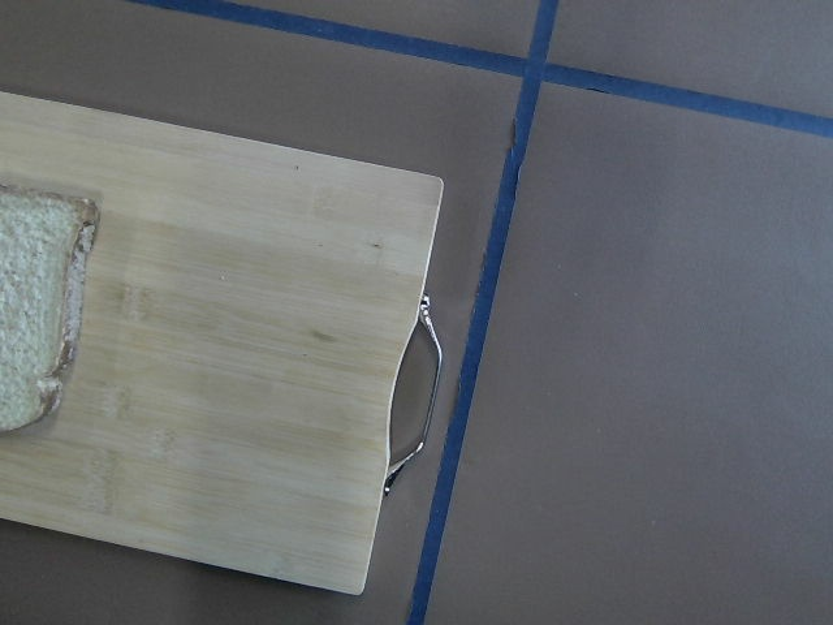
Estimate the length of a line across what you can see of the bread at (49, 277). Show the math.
Real size ≈ 12.2 cm
Endpoints: (49, 194), (49, 412)
Size in the image = 412 - 194 = 218 px
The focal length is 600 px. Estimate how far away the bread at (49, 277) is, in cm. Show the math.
Distance from the camera = focal length · real size / size in the image = 600 · 12.2 / 218 = 33.6 cm
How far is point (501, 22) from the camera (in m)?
0.339
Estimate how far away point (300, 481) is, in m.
0.342
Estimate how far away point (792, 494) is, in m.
0.343
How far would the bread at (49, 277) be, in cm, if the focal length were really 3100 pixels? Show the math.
Distance from the camera = focal length · real size / size in the image = 3100 · 12.2 / 218 = 173.5 cm
